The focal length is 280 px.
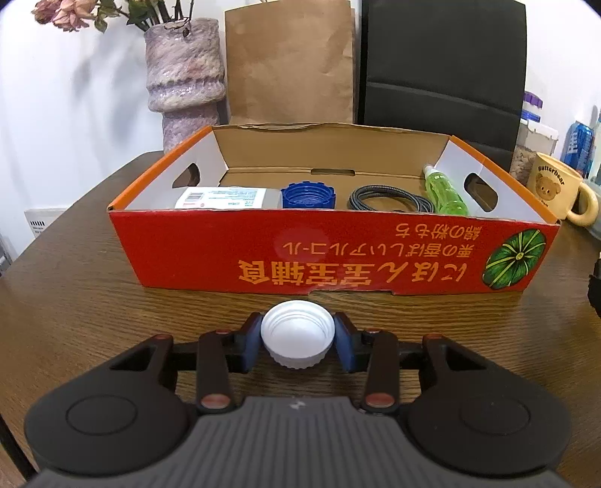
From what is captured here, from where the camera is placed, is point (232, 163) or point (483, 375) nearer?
point (483, 375)

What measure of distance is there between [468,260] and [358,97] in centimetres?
30.0

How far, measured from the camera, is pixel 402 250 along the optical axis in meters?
0.161

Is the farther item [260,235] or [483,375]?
[260,235]

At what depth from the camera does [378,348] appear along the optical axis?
3.56 inches

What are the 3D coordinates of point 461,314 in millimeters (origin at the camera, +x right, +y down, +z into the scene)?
(116, 46, 172)

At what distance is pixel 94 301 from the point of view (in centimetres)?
18.1

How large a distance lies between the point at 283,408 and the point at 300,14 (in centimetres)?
46.5

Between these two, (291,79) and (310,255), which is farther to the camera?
(291,79)

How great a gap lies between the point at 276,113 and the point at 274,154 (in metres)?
0.100

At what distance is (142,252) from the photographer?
170 millimetres

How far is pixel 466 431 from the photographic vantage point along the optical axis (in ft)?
0.138

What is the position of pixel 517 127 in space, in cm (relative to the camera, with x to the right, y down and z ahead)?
(33.8, -19.0, 30.3)

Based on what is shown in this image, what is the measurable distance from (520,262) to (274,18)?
0.446 meters

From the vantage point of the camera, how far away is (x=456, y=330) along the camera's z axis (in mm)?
162

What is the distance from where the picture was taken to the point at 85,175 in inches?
23.06

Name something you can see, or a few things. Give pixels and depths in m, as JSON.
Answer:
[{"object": "white cap", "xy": [297, 338], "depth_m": 0.137}, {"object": "table", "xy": [94, 300], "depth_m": 0.182}, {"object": "red box", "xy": [331, 255], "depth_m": 0.165}]

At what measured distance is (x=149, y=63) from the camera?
0.314 metres
